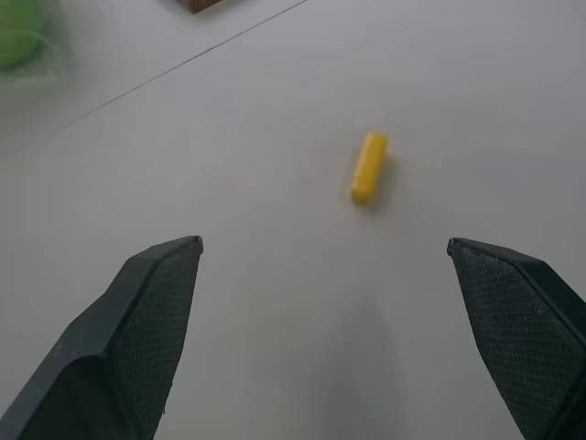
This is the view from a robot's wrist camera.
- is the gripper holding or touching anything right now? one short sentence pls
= No, the gripper is open and not holding or touching anything.
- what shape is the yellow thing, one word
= Rectangular
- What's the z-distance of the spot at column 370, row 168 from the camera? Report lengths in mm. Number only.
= 163
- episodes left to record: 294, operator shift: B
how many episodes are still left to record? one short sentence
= There are 294 episodes left to record.
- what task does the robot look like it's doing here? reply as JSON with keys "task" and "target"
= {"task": "reaching to pick up an object", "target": "small yellow piece"}
